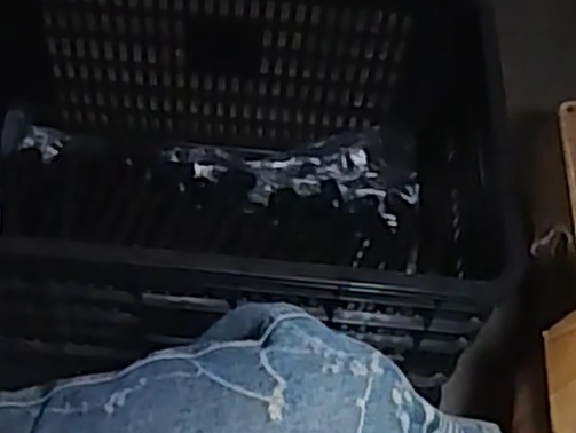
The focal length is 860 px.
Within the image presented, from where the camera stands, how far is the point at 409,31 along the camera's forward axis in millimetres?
911

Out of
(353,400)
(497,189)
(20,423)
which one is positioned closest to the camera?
(353,400)

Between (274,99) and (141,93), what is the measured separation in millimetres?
164

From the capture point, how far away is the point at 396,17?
2.923 ft

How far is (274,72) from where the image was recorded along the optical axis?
972 mm

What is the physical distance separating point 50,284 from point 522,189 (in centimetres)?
57.0

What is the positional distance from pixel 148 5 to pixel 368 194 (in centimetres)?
36.1

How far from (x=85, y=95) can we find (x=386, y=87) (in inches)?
13.99

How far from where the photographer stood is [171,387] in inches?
18.51

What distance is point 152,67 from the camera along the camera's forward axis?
3.228ft

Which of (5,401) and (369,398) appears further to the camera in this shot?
(5,401)

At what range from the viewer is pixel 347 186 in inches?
42.33

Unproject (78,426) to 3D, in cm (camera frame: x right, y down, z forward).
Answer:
(-11.4, 11.3, 47.3)

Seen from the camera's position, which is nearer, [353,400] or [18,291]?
[353,400]

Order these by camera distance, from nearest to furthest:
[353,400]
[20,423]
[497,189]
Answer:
[353,400]
[20,423]
[497,189]

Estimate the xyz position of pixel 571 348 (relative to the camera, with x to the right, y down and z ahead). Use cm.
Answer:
(20.1, 9.3, 62.8)

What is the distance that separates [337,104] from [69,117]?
33.8 centimetres

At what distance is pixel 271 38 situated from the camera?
0.926 metres

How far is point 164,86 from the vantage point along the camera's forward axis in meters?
1.018

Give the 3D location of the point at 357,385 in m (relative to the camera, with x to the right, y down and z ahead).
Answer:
(0.036, 0.087, 0.458)

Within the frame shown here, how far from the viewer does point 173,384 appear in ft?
1.545

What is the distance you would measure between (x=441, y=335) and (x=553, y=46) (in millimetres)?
965

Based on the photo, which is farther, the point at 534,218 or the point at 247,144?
the point at 247,144
